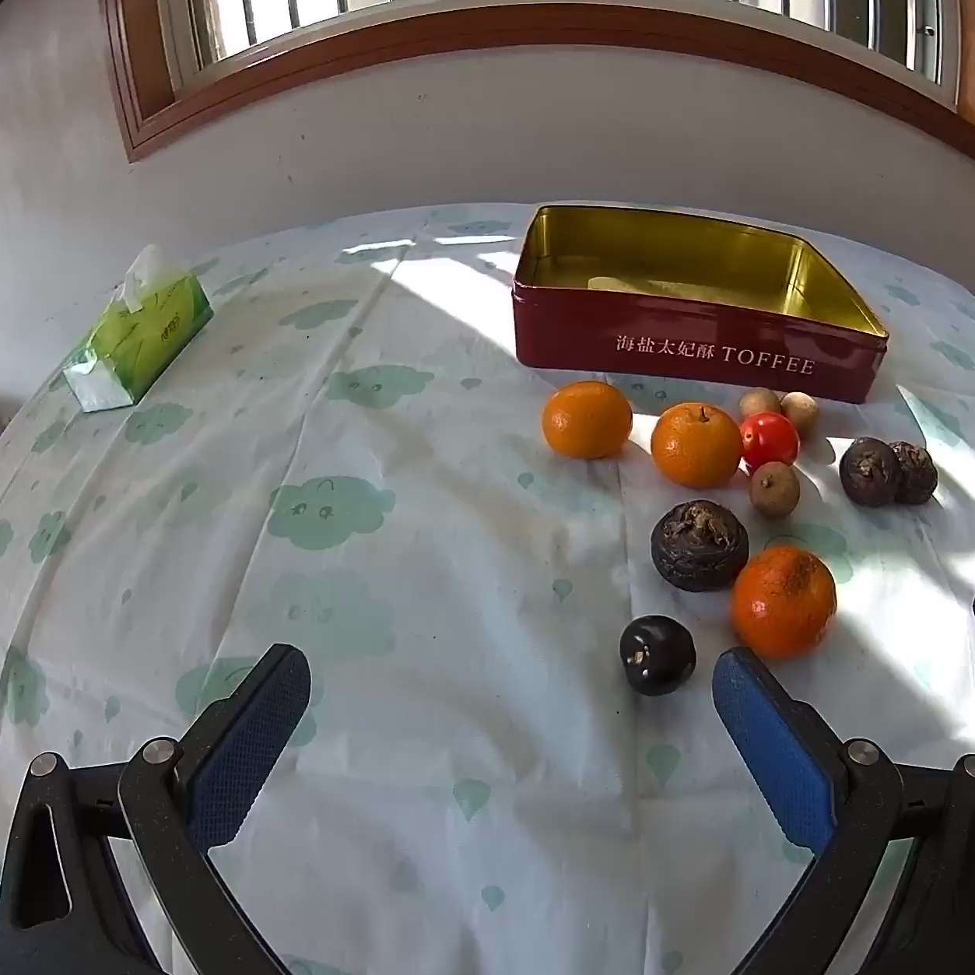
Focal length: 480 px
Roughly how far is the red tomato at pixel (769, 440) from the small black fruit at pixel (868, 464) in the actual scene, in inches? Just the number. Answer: 2.2
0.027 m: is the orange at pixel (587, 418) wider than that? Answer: Yes.
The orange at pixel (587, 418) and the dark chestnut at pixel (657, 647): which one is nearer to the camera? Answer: dark chestnut
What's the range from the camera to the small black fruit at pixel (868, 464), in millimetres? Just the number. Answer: 182
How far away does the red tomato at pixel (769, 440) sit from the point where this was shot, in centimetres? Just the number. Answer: 19.6
